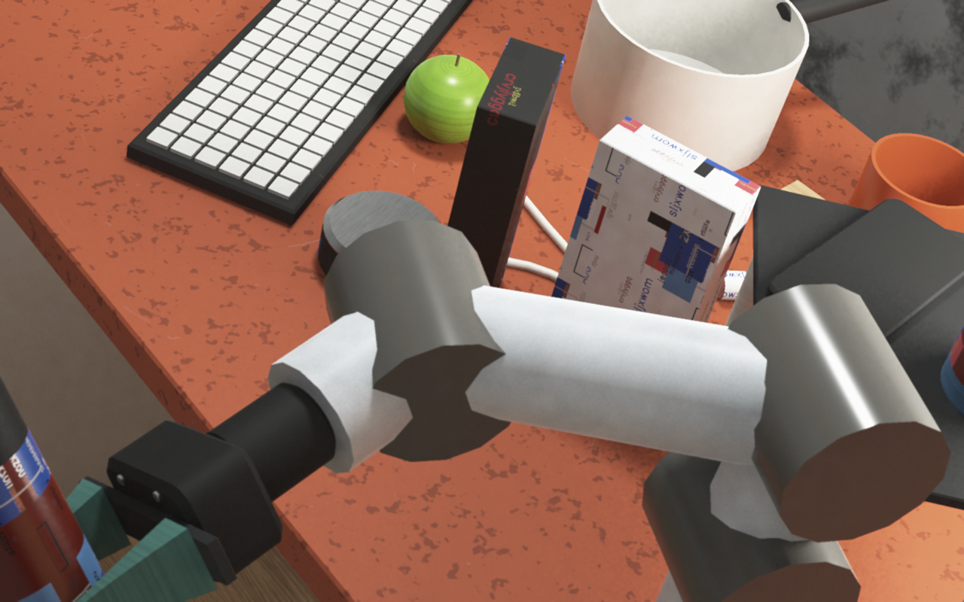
**Depth comparison between the box at (654, 227) and the pot at (689, 95): which is farther?
(A) the box
(B) the pot**
(B)

**If I'm looking through this camera, how far away is the phone at (884, 263)?
(A) 1.06 m
(B) 1.91 m**
(A)

**Relative to the camera, is the spot at (762, 25) farther off than the spot at (219, 223)?
(A) No
(B) Yes**
(B)

**Tell me the distance between the camera and the spot at (755, 132).
(A) 2.08 m
(B) 0.91 m
(C) 1.38 m
(D) 3.14 m**
(C)

**is the spot at (687, 229) behind the spot at (725, 2) depth-wise
(A) No
(B) Yes**
(A)

**the spot at (291, 26) vs the spot at (605, 458), which is further away
(A) the spot at (291, 26)
(B) the spot at (605, 458)**
(A)

